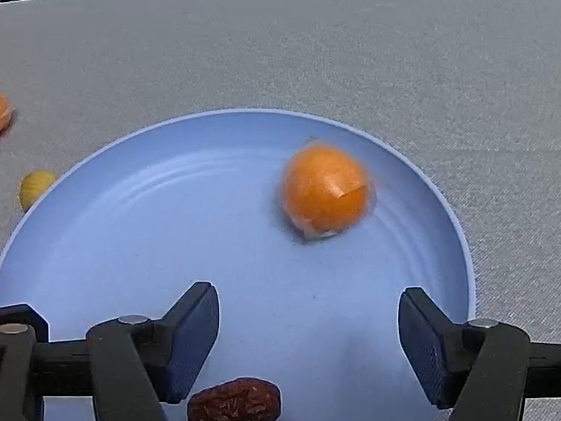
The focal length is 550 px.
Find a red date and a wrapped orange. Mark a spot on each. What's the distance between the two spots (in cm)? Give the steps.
Red date: pixel (234, 410), depth ~ 17.2 cm
Wrapped orange: pixel (326, 192), depth ~ 22.9 cm
Difference across the image ~ 7.9 cm
Depth difference = 22.9 - 17.2 = 5.7 cm
Total distance = sqrt(difference across the image**2 + depth difference**2) = sqrt(7.9**2 + 5.7**2) = 9.7 cm
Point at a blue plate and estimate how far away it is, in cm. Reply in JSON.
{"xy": [137, 221], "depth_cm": 25.9}
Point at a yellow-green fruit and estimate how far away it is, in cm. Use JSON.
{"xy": [35, 188], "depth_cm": 25.8}
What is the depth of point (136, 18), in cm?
42.0
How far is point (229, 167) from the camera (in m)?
0.278
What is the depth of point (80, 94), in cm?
35.0
